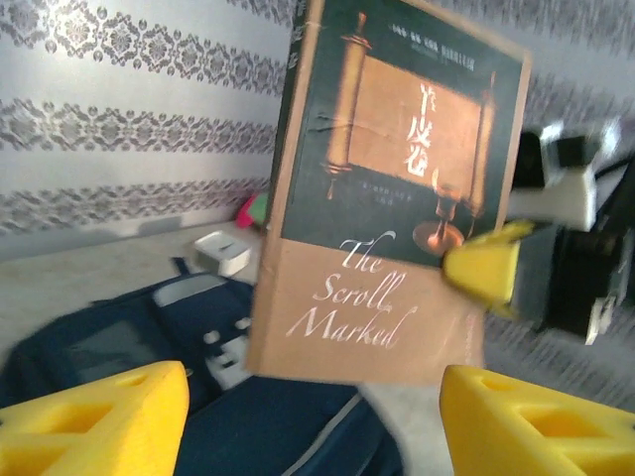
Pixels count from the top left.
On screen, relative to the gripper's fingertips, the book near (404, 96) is higher.
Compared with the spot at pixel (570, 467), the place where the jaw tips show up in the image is higher.
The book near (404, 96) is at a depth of 206 millimetres.
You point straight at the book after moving 48 millimetres to the right and 50 millimetres up.
